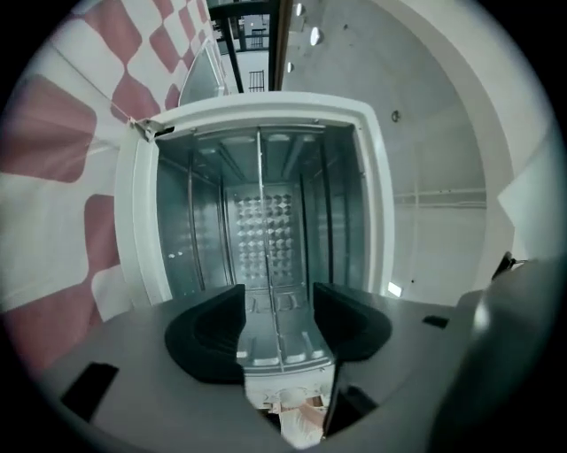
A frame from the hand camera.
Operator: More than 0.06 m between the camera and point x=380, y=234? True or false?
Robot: true
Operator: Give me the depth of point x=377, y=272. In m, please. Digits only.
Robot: 0.118
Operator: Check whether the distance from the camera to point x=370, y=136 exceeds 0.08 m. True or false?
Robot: true
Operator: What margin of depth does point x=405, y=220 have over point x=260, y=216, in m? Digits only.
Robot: 1.702
